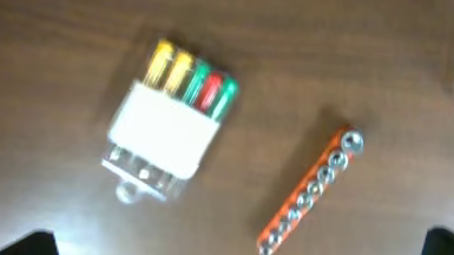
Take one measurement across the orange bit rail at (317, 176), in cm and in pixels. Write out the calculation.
Actual size ≈ 12.0 cm
Edge pixels: (257, 247), (358, 130)
Apparent size = √((358 − 257)² + (247 − 130)²) = 155 px
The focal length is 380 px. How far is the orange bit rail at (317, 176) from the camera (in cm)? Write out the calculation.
Distance from the camera = focal length × actual size ÷ apparent size = 380 × 12.0 ÷ 155 = 29.4 cm
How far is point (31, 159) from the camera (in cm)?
32.6
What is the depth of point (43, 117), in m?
0.319
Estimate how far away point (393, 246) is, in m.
0.301
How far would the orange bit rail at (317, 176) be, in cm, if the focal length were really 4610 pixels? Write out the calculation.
Distance from the camera = focal length × actual size ÷ apparent size = 4610 × 12.0 ÷ 155 = 356.9 cm
